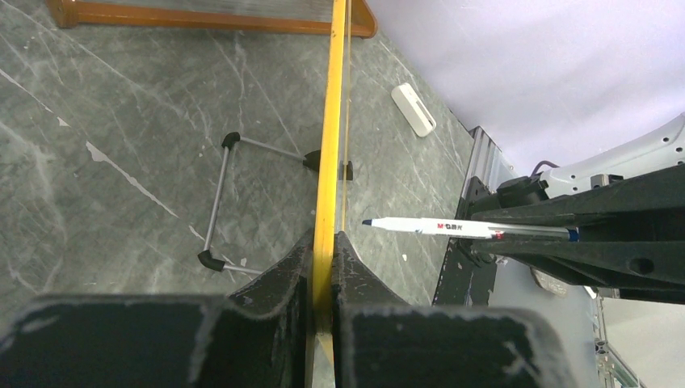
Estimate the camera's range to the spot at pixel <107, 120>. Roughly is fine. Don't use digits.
Thirty-two centimetres
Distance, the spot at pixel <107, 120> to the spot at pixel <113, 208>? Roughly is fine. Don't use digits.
Nine centimetres
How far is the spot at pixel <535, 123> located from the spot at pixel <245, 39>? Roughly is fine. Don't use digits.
Sixty-five centimetres
